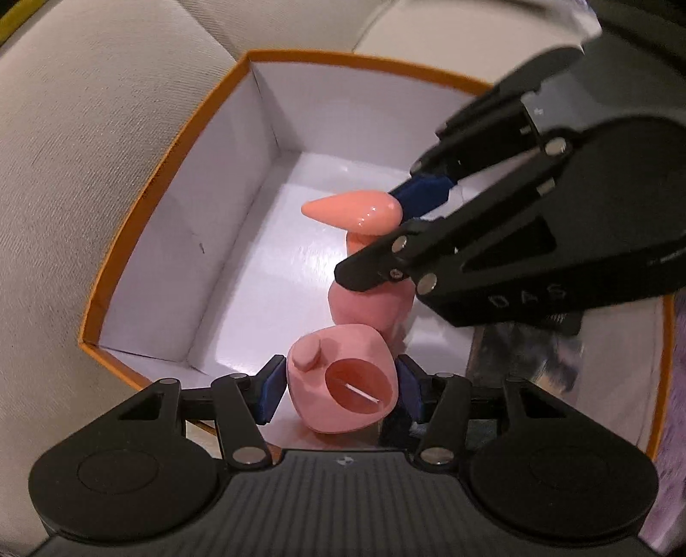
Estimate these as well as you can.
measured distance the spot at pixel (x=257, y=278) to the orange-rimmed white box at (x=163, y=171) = 0.108m
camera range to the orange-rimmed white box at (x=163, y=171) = 0.156m
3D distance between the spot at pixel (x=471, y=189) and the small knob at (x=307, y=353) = 0.192m
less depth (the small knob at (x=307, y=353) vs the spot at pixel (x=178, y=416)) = the spot at pixel (x=178, y=416)
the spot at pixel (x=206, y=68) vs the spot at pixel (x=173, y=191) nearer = the spot at pixel (x=173, y=191)
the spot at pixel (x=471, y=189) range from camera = 0.235m
